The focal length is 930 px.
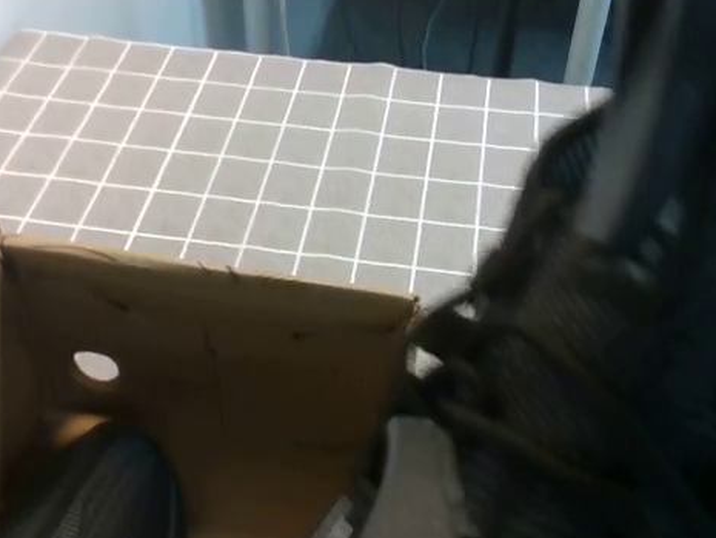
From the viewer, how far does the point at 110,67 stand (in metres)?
0.779

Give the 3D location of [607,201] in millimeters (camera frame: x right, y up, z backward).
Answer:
(46, 13, -179)

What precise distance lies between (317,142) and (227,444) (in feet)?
0.937

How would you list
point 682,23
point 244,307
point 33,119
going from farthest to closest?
point 33,119
point 244,307
point 682,23

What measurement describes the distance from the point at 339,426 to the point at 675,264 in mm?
327

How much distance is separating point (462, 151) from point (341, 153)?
0.297 feet

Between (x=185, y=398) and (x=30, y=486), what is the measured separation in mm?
95

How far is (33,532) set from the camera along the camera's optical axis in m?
0.395

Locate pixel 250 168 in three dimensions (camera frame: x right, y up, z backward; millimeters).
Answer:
(-79, 74, -687)

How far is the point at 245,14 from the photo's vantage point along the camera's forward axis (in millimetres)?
1430

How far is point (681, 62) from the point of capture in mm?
161

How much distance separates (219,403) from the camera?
49.2cm

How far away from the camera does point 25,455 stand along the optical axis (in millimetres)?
488

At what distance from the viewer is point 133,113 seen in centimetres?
73.4

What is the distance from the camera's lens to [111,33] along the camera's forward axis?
100.7cm

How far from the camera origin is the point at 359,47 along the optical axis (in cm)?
212.9

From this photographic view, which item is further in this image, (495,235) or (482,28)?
(482,28)

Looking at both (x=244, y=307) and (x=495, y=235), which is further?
(x=495, y=235)

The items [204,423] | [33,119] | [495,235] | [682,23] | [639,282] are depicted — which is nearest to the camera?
[682,23]

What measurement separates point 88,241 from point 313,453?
236 mm

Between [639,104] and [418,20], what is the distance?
6.886 ft

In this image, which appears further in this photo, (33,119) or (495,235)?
(33,119)

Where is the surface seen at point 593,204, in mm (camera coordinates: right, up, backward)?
(45, 12, -183)
